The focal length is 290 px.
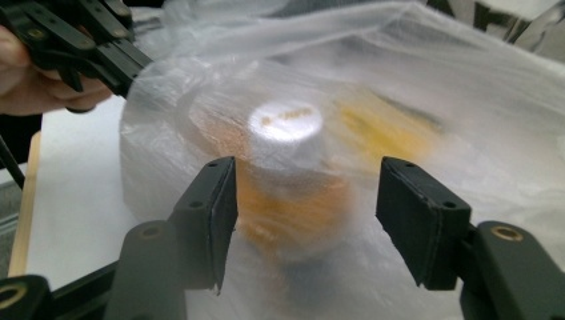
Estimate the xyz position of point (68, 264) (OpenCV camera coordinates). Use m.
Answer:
(-0.189, 0.093, 0.255)

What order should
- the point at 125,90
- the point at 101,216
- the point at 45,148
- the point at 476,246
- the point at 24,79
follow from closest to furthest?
the point at 476,246 < the point at 125,90 < the point at 24,79 < the point at 101,216 < the point at 45,148

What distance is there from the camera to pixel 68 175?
342 mm

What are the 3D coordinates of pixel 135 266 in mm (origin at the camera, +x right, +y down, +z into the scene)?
(-29, 21, 56)

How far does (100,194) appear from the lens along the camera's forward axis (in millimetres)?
315

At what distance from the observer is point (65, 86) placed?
0.21 meters

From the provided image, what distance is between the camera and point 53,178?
1.114 feet

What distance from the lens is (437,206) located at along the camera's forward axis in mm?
68

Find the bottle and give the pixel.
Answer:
(292,199)

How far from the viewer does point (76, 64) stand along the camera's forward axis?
0.17 metres

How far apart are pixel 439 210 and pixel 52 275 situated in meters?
0.31

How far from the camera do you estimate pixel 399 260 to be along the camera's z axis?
220 millimetres

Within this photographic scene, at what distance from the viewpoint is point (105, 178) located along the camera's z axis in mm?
333

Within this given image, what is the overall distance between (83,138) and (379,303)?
0.41 m

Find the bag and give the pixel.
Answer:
(465, 107)

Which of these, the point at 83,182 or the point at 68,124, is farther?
the point at 68,124

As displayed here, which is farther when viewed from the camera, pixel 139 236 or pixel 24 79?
pixel 24 79
